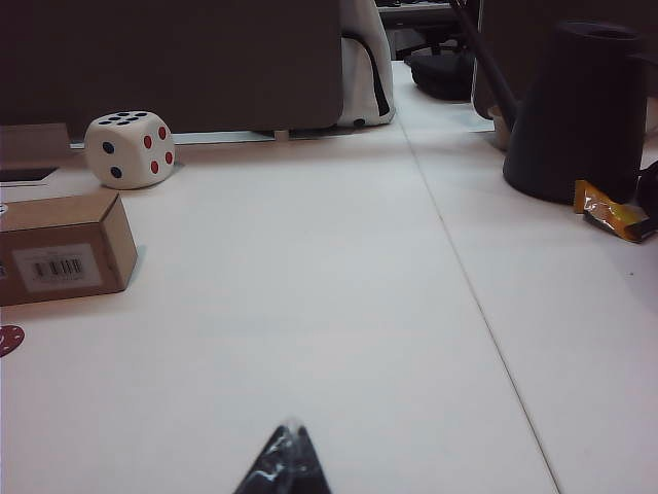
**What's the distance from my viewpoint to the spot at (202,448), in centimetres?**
It's about 26.2 cm away.

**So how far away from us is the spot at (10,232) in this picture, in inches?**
Maybe 14.3 in.

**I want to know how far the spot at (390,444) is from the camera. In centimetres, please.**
26.0 cm.

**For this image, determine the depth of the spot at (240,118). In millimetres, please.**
Close to 730 mm.

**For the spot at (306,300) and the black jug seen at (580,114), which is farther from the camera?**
The black jug seen at (580,114), it's more distant.

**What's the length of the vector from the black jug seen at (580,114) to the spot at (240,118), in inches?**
I get 18.7 in.

